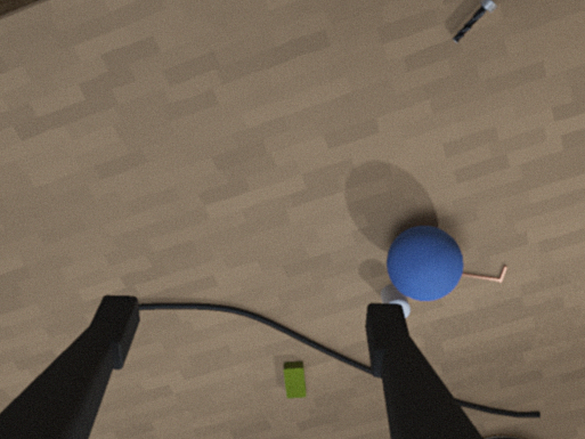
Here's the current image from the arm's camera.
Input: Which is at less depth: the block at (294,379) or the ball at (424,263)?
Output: I'd say the ball.
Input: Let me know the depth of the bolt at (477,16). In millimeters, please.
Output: 417 millimeters from the camera.
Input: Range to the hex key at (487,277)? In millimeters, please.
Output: About 520 millimeters.
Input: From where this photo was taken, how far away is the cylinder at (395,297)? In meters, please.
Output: Roughly 0.508 meters.
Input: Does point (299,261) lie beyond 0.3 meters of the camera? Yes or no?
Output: yes
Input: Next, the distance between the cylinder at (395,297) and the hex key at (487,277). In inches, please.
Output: I get 3.1 inches.
